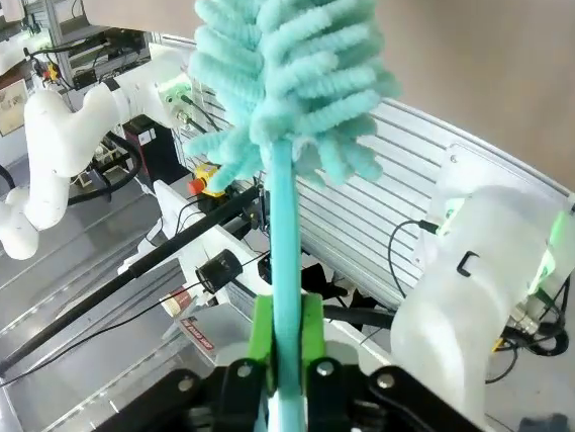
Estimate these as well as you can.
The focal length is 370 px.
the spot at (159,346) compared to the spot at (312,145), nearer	spot at (312,145)
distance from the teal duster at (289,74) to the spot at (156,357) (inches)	122
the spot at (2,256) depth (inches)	134
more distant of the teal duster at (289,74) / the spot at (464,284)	spot at (464,284)
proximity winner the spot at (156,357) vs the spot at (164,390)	spot at (164,390)
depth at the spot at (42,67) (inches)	74
